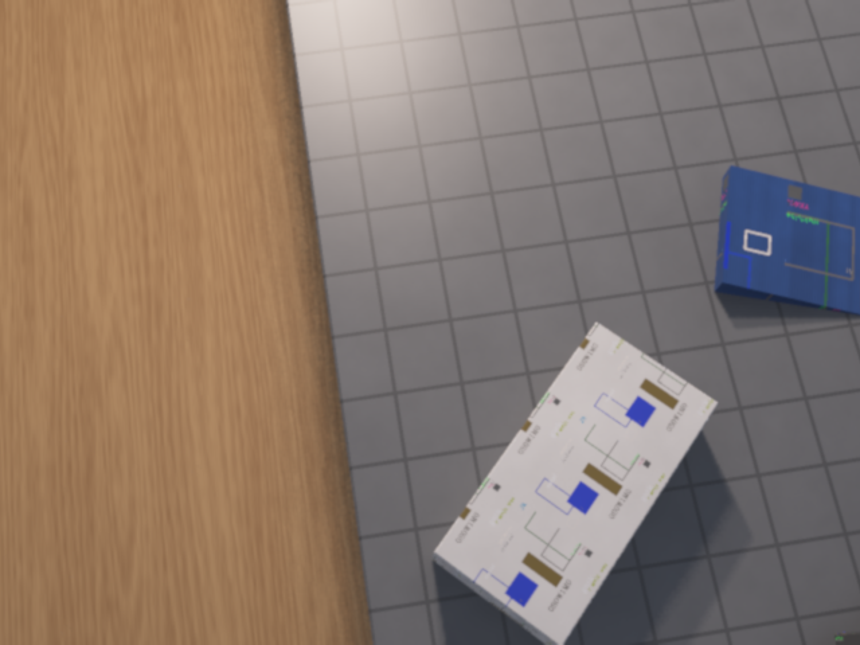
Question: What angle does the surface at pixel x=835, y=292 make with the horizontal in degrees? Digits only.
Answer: 9

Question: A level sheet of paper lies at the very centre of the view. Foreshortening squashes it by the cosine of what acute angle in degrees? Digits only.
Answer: 19

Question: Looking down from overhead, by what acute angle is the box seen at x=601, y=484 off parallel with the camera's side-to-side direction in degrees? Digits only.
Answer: 54

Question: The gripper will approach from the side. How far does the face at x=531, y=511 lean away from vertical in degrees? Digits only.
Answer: 90

